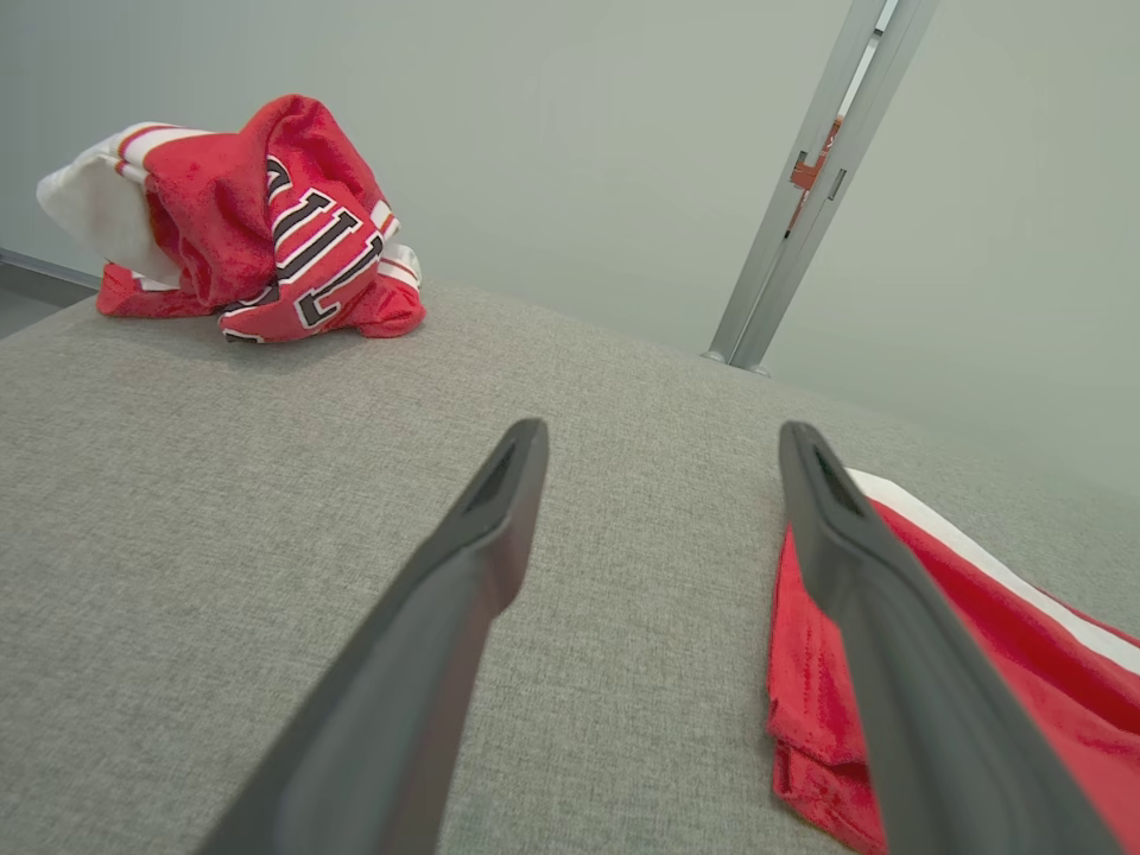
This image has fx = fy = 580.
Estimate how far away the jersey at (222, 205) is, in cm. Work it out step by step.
Physical size ≈ 9.2 cm
Endpoints: (209, 132), (248, 339)
Size in pixels = √((248 - 209)² + (339 - 132)²) = 211 px
Distance = focal length · physical size / size in pixels = 580 · 9.2 / 211 = 25.3 cm
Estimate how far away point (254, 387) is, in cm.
26.4
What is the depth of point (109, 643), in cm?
16.1
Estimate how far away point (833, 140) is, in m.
0.64
